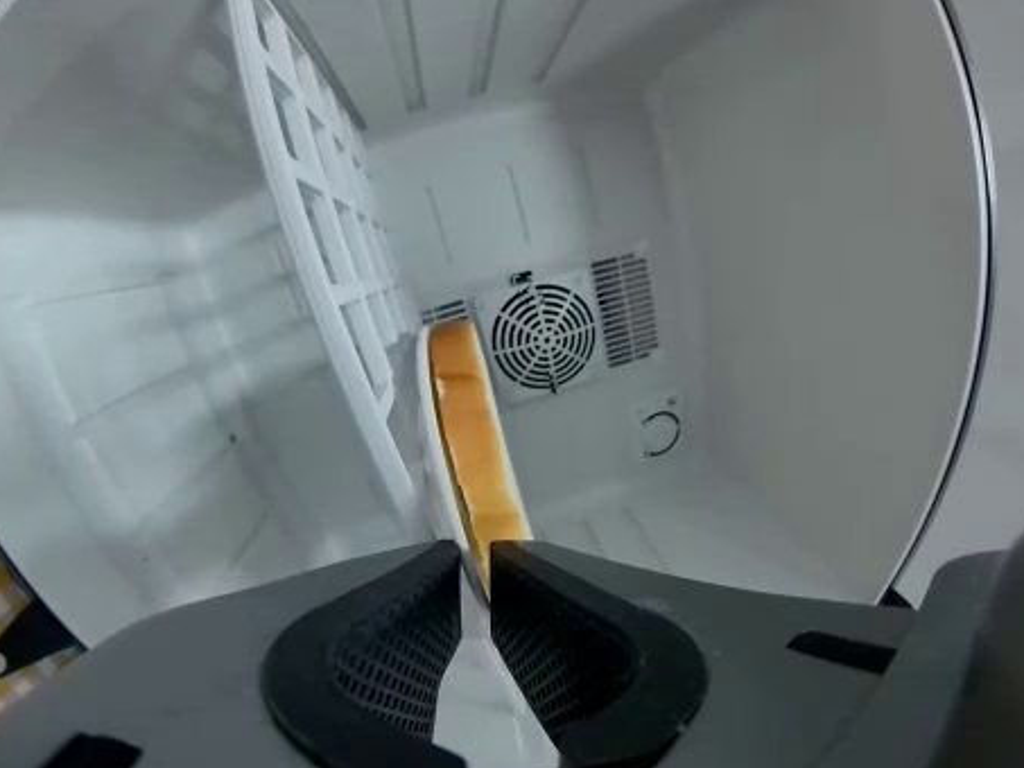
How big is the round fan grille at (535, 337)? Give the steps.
True span ≈ 8.1 cm
Edges: (491, 337), (595, 337)
Apparent span = 595 − 491 = 104 px
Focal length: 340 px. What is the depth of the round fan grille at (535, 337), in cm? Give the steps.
Distance from the camera = focal length × true span / apparent span = 340 × 8.1 / 104 = 26.5 cm
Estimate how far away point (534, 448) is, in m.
0.287
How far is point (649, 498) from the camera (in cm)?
28.6
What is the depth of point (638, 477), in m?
0.302
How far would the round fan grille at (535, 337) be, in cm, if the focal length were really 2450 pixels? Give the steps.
Distance from the camera = focal length × true span / apparent span = 2450 × 8.1 / 104 = 190.8 cm
